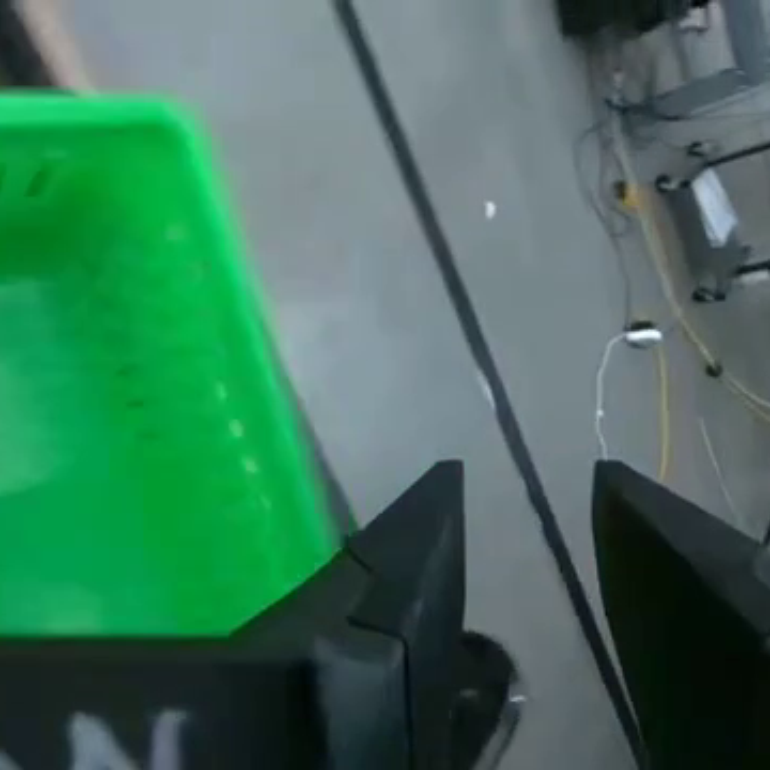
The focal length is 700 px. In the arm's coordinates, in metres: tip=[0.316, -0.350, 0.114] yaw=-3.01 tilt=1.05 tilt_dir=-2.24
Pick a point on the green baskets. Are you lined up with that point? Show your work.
Green baskets: pixel (5, 345)
Where the gripper would land if it went straight down: (158, 537)
Gap right in the picture ~ -0.043 m
Gap up in the picture ~ 0.039 m
Picture right, in the arm's axes = (cos(yaw), sin(yaw)) = (cos(-3.01), sin(-3.01)) = (-0.991, -0.131)
Picture up, in the arm's axes = (-sin(yaw), cos(yaw)) = (0.131, -0.991)
Move = gap right * picture right + gap up * picture up = -0.043 * (-0.991, -0.131) + 0.039 * (0.131, -0.991) = (0.048, -0.033) m
Goal = tip + move = (0.316, -0.350) + (0.048, -0.033) = (0.364, -0.383) m
Distance to move = sqrt(0.048**2 + (-0.033)**2) = 0.058 m
Lined up (within 0.02 m)? 0.058 >= 0.02, so no
